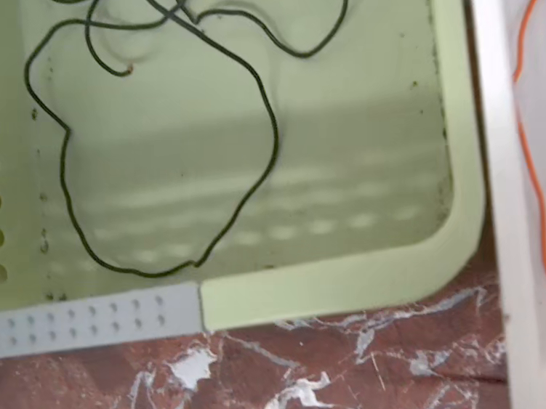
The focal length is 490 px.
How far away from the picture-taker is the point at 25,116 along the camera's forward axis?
259mm

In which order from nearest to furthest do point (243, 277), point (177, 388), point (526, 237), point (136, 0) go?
point (526, 237) < point (243, 277) < point (177, 388) < point (136, 0)

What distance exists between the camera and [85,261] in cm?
23.9

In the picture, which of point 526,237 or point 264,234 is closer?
point 526,237

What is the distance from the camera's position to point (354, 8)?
19.4 cm

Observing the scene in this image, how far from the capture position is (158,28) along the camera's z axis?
0.768ft

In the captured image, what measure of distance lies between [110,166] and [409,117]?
0.134 metres

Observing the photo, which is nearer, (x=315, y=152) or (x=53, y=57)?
(x=315, y=152)

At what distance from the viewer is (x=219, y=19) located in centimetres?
22.1

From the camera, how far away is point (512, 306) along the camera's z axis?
0.085m

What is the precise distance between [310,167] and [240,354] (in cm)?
7.7

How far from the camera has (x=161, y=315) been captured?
120mm

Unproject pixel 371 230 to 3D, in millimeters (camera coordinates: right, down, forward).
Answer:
(38, 9, 182)

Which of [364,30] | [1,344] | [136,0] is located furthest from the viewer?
[136,0]

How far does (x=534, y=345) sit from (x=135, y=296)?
0.090 meters

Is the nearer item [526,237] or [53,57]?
[526,237]

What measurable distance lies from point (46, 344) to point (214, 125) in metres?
0.109

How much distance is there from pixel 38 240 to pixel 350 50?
0.163 meters

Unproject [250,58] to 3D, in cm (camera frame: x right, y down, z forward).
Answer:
(-0.7, -5.4, 21.2)

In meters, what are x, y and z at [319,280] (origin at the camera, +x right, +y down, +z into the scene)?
(0.010, 0.015, 0.103)

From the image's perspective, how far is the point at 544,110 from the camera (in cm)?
15.7

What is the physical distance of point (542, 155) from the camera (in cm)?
15.6

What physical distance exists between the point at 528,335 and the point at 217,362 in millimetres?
147
